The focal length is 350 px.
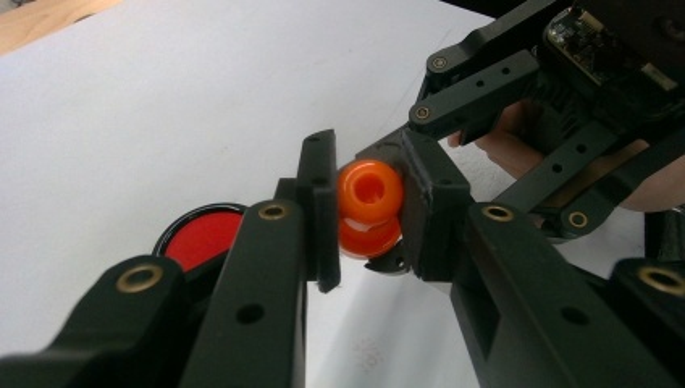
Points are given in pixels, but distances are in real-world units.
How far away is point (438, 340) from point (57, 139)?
0.28m

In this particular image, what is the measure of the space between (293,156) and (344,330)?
0.12 m

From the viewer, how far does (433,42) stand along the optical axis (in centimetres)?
36.0

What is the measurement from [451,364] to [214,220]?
0.15 meters

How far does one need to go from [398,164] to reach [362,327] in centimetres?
11.2

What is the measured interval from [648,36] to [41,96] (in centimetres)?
35.2

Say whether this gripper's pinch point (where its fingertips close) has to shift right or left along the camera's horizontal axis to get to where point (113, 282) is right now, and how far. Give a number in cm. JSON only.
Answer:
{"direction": "left", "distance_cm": 4.3}

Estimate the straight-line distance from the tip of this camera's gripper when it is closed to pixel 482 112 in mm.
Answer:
63

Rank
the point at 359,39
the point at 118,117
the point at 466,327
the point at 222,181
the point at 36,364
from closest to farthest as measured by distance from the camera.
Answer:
the point at 36,364 → the point at 466,327 → the point at 222,181 → the point at 118,117 → the point at 359,39

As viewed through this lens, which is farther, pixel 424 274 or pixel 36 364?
pixel 424 274

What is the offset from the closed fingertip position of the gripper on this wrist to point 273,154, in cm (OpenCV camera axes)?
(-5.4, -2.4, 14.3)

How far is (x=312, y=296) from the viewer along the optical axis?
193 millimetres

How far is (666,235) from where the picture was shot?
24.9 centimetres

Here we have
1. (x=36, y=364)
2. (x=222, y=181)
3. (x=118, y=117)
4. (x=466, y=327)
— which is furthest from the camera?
(x=118, y=117)

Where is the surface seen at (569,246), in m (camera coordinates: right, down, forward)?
(0.152, 0.035, 0.234)

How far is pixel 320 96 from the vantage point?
0.961 ft

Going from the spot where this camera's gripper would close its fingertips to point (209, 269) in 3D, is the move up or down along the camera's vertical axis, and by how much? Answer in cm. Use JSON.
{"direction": "down", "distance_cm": 2.1}

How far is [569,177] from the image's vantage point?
4.37 inches

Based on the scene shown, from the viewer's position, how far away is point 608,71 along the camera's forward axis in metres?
0.11

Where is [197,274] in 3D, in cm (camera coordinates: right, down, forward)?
(-3.1, 1.7, 7.5)

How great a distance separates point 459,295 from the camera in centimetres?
8.2

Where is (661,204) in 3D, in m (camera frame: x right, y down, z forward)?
(0.138, 0.004, 0.150)

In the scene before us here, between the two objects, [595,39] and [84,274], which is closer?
[595,39]

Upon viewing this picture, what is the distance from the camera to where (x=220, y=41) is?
324 millimetres

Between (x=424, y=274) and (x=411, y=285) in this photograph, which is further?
(x=411, y=285)

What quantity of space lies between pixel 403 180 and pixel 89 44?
331mm

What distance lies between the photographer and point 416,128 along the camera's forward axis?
13.1 cm
